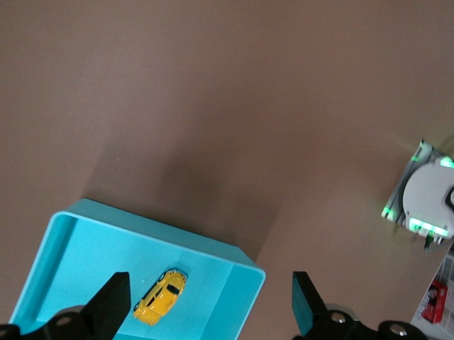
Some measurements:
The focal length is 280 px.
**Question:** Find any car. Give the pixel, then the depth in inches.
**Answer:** (x=161, y=297), 18 inches

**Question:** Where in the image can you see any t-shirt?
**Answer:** no t-shirt visible

